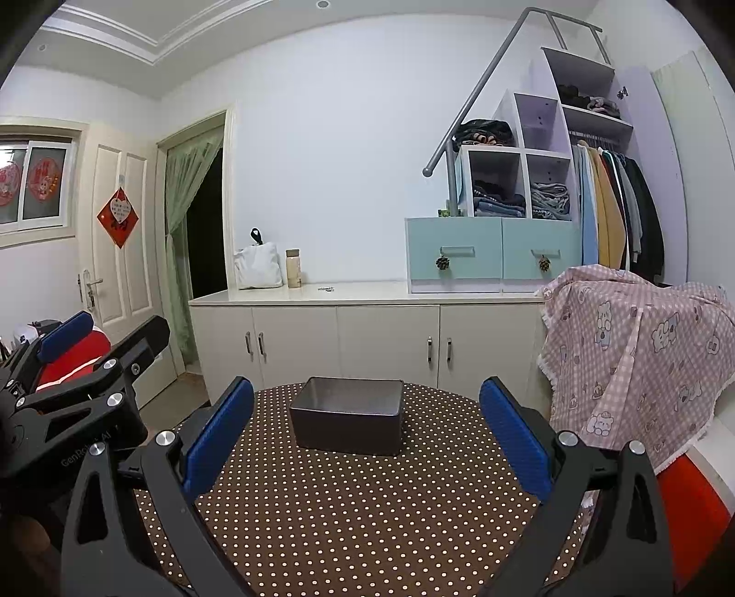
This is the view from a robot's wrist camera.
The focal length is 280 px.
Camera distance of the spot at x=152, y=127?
around 1.621 m
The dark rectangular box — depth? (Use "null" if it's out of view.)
around 0.324 m
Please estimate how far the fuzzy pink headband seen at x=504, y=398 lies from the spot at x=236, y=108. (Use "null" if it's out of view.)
null
